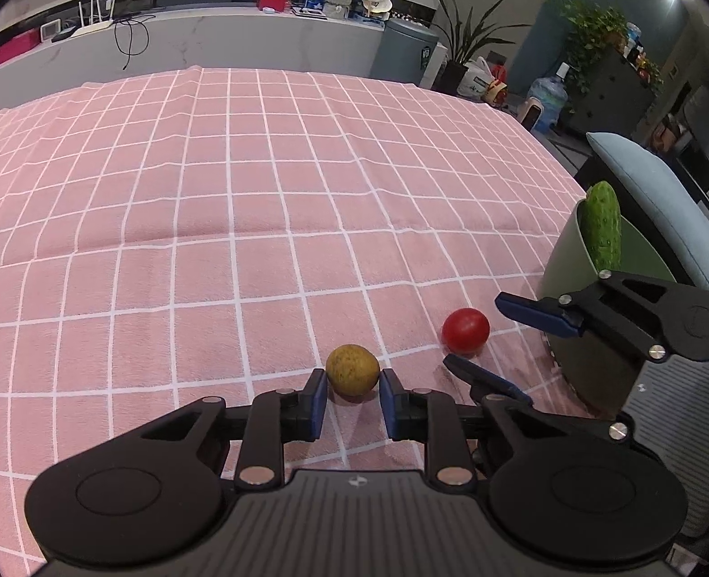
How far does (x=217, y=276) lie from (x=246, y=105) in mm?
236

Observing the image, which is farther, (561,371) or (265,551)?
(561,371)

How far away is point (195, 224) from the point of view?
0.679 feet

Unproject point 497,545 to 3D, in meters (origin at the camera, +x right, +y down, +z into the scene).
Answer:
(0.023, 0.041, 0.038)

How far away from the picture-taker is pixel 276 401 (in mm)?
98

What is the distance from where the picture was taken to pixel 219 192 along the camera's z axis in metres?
0.23

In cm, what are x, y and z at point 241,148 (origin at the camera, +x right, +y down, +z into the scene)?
(-10.0, -12.4, 26.8)

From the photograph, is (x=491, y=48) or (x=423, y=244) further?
(x=491, y=48)

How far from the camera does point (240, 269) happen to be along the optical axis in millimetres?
197

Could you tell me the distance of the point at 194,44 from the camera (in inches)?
41.23

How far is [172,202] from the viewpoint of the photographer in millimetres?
213

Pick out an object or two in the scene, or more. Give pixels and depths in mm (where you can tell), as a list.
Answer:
- pink checked tablecloth (264, 199): 237 mm
- cucumber (603, 228): 201 mm
- small brownish-yellow round fruit (352, 369): 151 mm
- green bowl (563, 290)

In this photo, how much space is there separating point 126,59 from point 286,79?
1276 mm

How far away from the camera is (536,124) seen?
6.141 feet

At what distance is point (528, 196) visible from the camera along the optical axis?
1.192 ft

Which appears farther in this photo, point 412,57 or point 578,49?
point 578,49

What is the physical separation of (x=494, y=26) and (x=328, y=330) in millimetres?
2223

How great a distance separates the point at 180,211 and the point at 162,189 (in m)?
0.03
